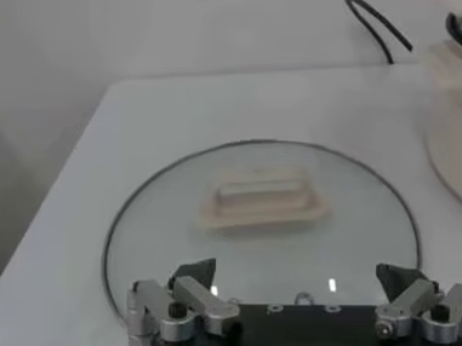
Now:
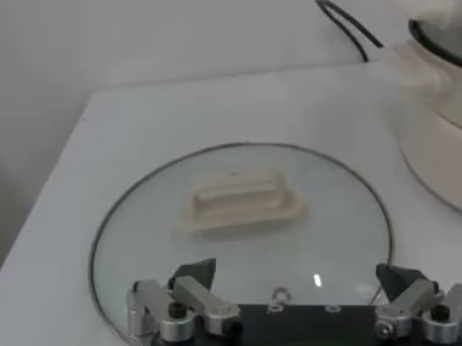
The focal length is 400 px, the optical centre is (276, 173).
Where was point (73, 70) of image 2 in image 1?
[94, 61]
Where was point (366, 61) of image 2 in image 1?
[392, 63]
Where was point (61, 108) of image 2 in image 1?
[80, 98]
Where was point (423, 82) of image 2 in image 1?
[461, 84]
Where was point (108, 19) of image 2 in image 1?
[132, 10]
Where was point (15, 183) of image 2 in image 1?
[30, 172]
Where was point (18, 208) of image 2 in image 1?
[32, 198]
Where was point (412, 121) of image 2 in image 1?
[444, 125]
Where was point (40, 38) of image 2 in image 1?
[63, 26]
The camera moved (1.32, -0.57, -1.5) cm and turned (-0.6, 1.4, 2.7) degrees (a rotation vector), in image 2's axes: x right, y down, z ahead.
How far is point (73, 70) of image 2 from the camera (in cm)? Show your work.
In image 1: (94, 61)
Lens distortion: small
Without the rotation = (94, 61) rotated by (0.6, -1.4, -2.7) degrees = (76, 64)
Disparity in y = 64 − 70 = -6 px, too small to triangulate
Estimated depth ≈ 61.4 cm
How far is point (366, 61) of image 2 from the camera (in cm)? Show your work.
In image 1: (392, 63)
Lens distortion: small
Without the rotation = (392, 63) rotated by (0.6, -1.4, -2.7) degrees = (376, 54)
Disparity in x = 376 − 366 = 10 px
Pixels from centre = 376 − 276 = 100 px
Depth = (focal length × move right − pixels from centre × move ahead) ÷ disparity = (400 × 1.32 − 100 × (-1.5)) ÷ 10 = (528 − (-150)) ÷ 10 = 678 ÷ 10 = 67.8 cm
